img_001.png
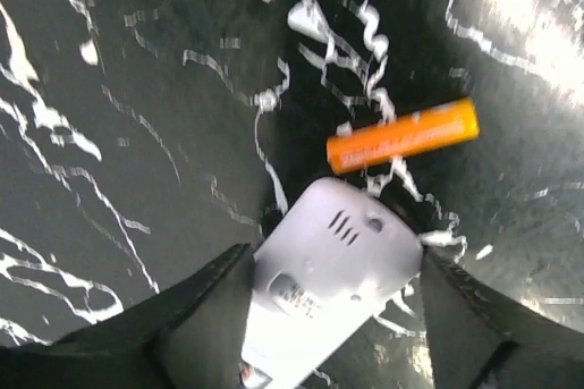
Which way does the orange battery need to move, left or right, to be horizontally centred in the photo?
left
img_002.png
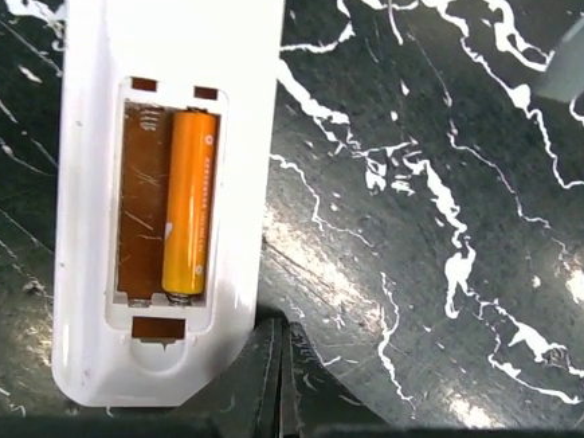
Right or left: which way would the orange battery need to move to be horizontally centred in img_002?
right
